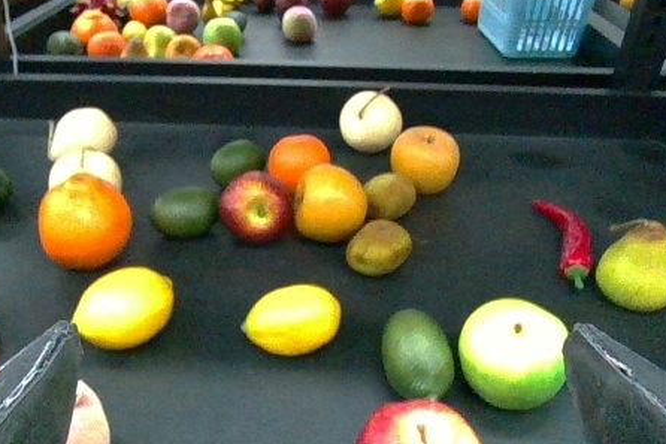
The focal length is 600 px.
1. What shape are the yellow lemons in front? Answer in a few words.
Oval with pointed ends
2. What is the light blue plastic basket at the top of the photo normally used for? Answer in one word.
Storage
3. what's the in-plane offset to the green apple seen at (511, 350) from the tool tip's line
Right: 17.9 centimeters, down: 25.4 centimeters.
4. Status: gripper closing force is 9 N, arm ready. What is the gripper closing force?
The gripper closing force is 9 N.
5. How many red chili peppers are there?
There is one red chili pepper.
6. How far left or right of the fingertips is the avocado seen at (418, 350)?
Right: 11.3 centimeters.
